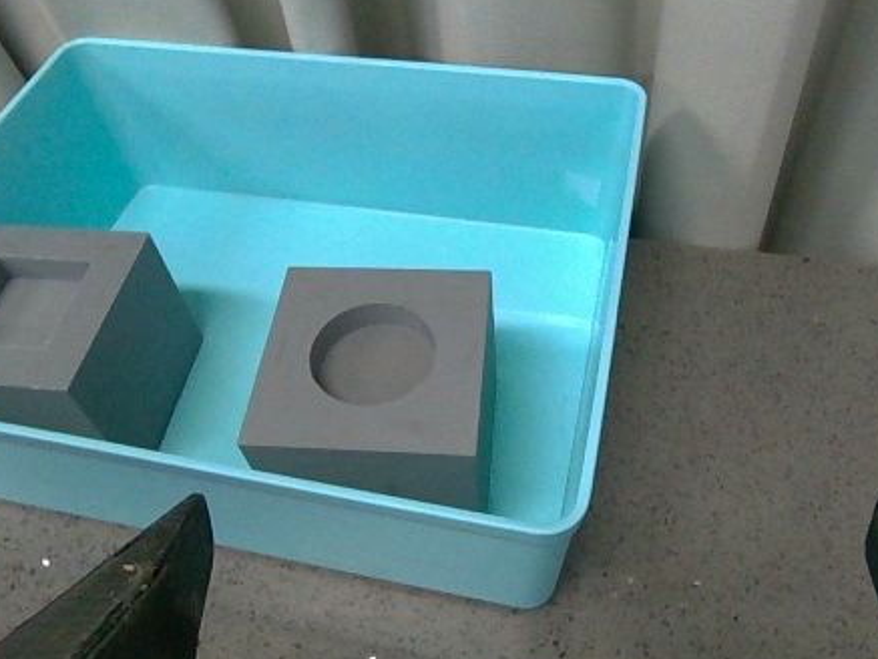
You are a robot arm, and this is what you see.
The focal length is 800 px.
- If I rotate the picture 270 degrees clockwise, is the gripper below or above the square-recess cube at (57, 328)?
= above
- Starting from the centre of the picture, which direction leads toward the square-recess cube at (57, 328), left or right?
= left
